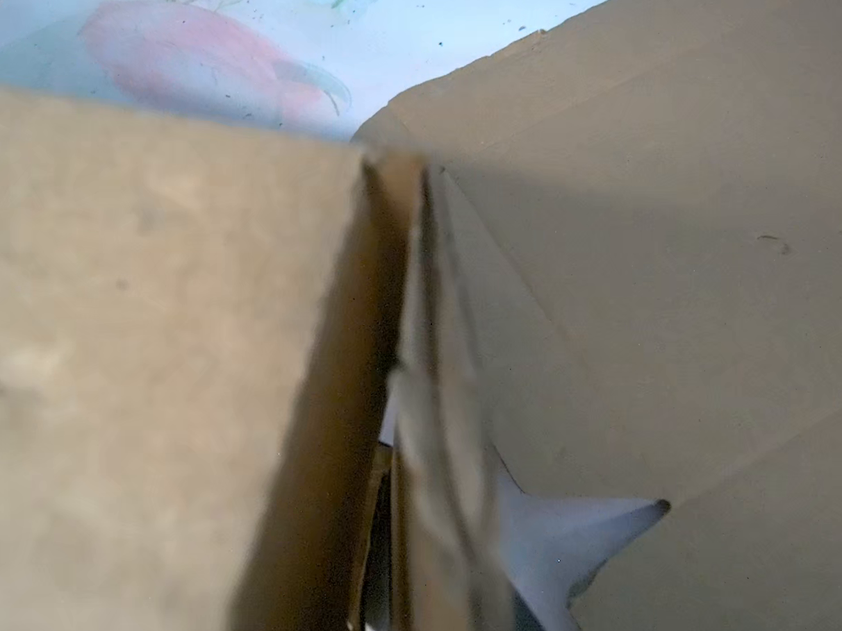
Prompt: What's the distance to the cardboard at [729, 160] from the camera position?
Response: 22.0 cm, roughly.

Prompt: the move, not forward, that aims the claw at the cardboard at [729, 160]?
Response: Go 17.8 cm to the right and 4.7 cm up.

